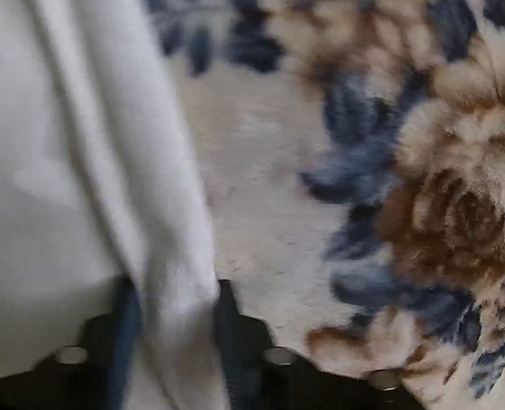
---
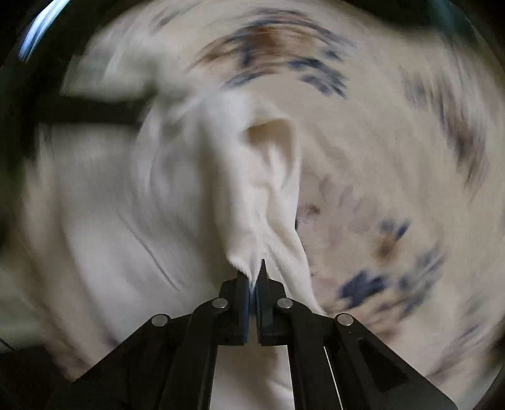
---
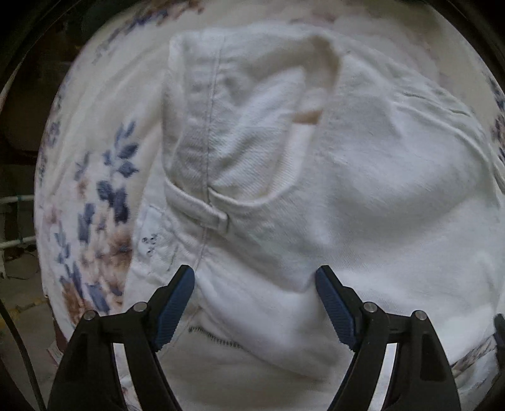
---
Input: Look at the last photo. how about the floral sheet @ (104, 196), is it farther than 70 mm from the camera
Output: Yes.
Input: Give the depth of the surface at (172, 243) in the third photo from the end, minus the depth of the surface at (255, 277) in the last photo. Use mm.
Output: -26 mm.
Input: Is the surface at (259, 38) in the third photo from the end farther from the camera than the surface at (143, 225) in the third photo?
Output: No.
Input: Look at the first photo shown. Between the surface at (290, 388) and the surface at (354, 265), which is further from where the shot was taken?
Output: The surface at (354, 265).
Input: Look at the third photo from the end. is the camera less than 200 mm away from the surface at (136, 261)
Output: Yes.
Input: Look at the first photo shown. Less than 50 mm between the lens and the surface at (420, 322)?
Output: No.
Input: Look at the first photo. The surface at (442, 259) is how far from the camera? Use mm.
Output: 105 mm.
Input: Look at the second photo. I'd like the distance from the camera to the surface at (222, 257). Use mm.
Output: 100 mm.
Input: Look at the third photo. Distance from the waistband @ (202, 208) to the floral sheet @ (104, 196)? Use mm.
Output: 129 mm.
